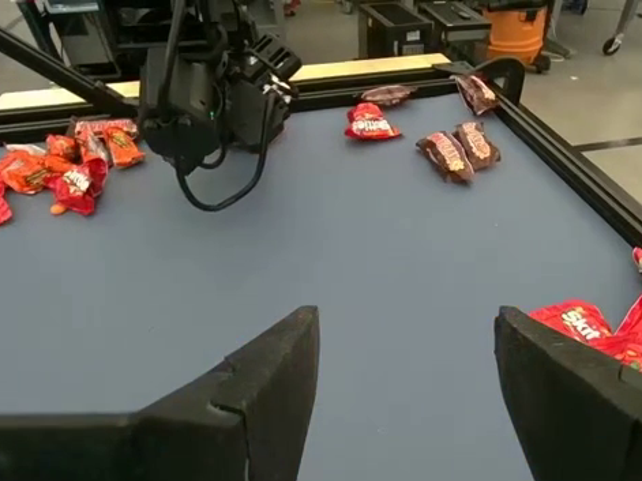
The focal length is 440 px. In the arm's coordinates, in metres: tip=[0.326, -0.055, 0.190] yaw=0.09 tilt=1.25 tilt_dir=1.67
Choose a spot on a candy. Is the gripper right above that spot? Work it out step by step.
Candy: pixel (438, 145)
Going straight down, the gripper lands: below the picture
Offset right in the picture ≈ 0.062 m
Offset up in the picture ≈ 0.402 m
Picture right, in the arm's axes = (cos(yaw), sin(yaw)) = (cos(0.09), sin(0.09)) = (0.996, 0.090)
Picture up, in the arm's axes = (-sin(yaw), cos(yaw)) = (-0.090, 0.996)
Move = offset right · picture right + offset up · picture up = 0.062 · (0.996, 0.090) + 0.402 · (-0.090, 0.996) = (0.026, 0.406) m
Goal = tip + move = (0.326, -0.055) + (0.026, 0.406) = (0.352, 0.351) m
Length of the move = √(0.026² + 0.406²) = 0.407 m
Lined up (within 0.02 m)? 0.407 ≥ 0.02, so no
